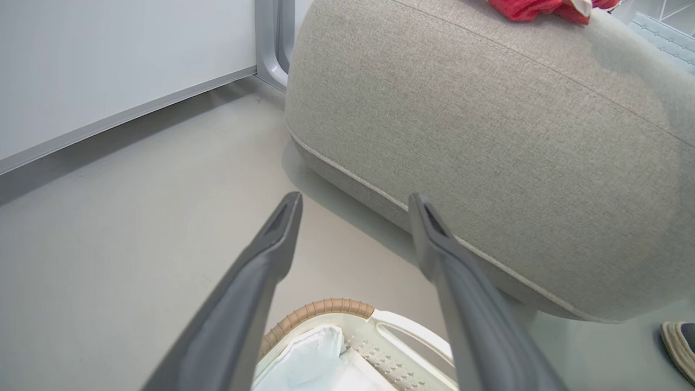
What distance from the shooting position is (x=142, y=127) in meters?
0.490

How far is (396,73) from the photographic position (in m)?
0.269

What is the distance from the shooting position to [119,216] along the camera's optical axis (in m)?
0.369

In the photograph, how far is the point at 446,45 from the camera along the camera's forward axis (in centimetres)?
24.8

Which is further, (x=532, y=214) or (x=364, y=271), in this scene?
(x=364, y=271)

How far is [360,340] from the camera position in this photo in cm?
25.3

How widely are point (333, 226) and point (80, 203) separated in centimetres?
37.7

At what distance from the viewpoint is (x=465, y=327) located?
6.2 centimetres

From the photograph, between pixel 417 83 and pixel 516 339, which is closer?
pixel 516 339

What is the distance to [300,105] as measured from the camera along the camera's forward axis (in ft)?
1.171

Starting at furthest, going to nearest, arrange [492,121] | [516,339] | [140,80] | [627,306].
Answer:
[140,80] > [627,306] > [492,121] > [516,339]

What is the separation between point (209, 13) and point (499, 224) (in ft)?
1.768

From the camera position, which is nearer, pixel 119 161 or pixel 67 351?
pixel 67 351

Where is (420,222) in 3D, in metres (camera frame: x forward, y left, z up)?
(0.094, -0.026, -0.013)

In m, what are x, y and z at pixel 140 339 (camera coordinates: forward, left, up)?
(0.285, 0.234, -0.173)

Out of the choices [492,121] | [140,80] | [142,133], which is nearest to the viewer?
[492,121]

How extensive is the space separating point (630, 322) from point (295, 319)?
0.623 m

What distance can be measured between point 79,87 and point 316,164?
0.336m

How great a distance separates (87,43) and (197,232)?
28.2 cm

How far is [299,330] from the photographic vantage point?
0.220m

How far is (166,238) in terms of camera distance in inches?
14.44

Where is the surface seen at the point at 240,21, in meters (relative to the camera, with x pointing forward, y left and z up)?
(0.487, 0.201, 0.310)

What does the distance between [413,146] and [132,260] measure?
386mm
